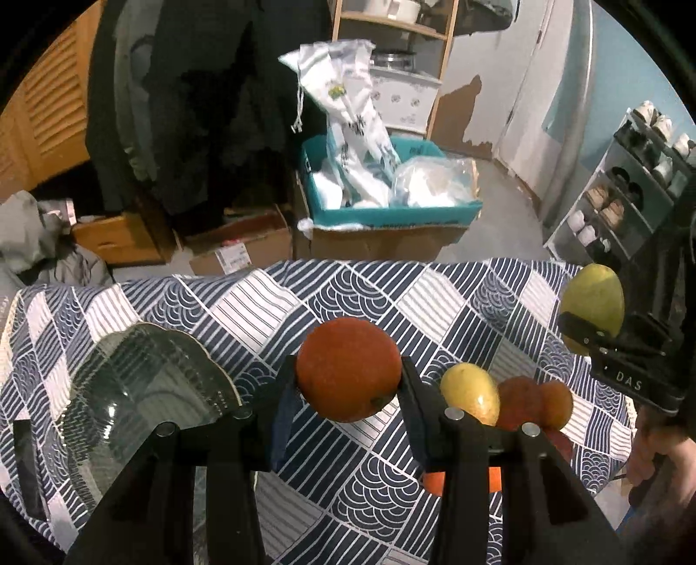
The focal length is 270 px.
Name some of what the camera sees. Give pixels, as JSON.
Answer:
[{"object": "glass dish", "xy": [139, 391]}]

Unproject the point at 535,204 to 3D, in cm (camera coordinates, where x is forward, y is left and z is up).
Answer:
(128.4, -117.9, 55.4)

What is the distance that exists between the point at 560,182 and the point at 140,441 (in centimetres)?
176.4

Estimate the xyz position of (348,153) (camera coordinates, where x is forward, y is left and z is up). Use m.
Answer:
(0.445, -0.004, 0.258)

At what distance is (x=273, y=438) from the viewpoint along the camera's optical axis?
2.64 inches

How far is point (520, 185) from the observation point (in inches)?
54.39

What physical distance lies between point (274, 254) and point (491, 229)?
962 millimetres

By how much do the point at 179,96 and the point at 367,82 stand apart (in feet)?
1.188

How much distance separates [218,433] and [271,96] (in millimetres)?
506

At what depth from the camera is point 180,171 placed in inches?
14.46

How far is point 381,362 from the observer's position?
3.85 inches

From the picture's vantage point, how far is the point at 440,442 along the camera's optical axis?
0.065m

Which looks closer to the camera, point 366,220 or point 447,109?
point 366,220

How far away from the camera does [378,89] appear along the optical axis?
50.3 centimetres

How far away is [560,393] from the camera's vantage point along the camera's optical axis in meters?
0.215

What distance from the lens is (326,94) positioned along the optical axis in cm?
33.3

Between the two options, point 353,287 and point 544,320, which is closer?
point 353,287
